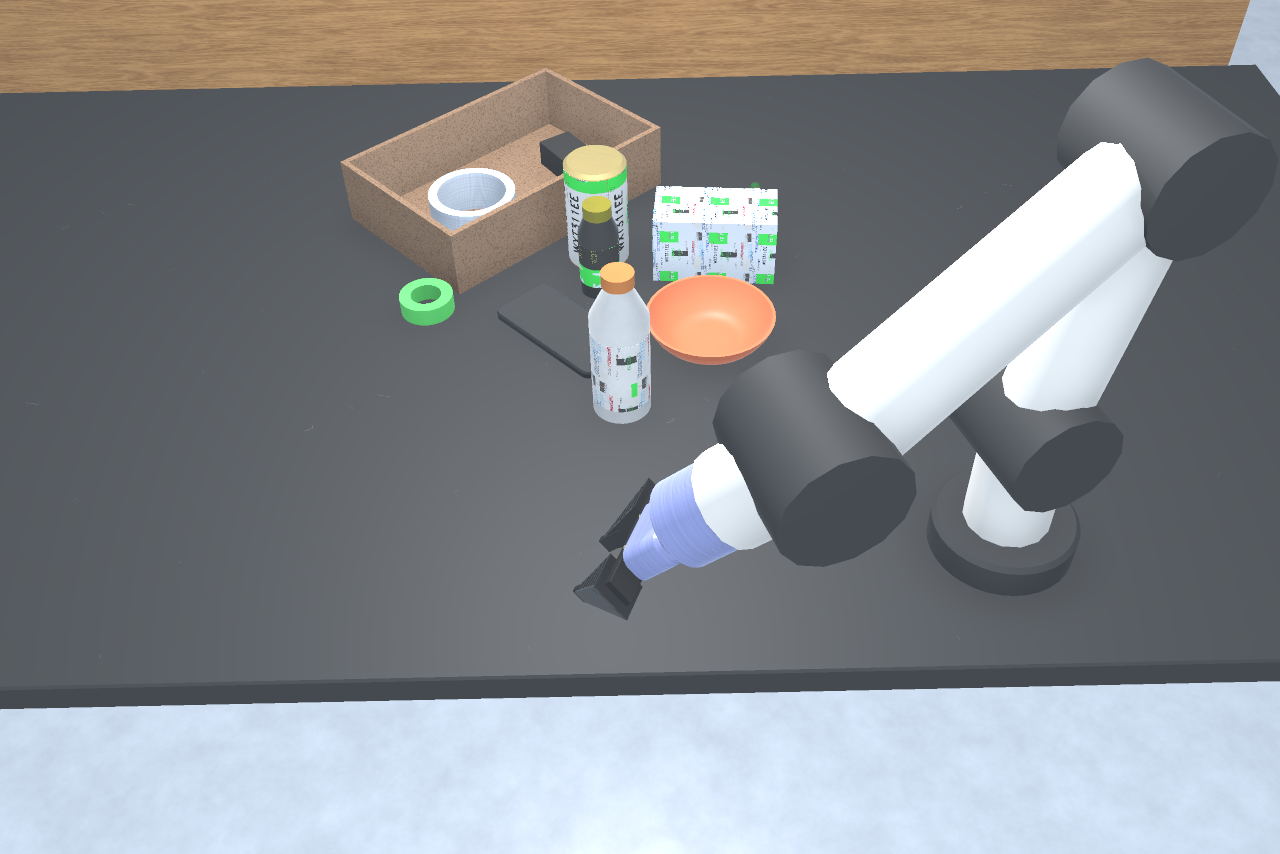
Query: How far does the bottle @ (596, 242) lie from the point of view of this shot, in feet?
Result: About 4.1 feet.
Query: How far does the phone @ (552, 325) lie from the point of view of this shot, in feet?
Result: About 4.1 feet.
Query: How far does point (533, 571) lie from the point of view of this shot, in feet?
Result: About 3.4 feet.
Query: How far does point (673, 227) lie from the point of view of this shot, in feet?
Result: About 4.2 feet.
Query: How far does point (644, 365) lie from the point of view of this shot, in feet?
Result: About 3.7 feet.
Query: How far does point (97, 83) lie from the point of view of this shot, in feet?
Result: About 5.7 feet.
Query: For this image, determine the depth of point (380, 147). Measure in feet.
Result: About 4.5 feet.
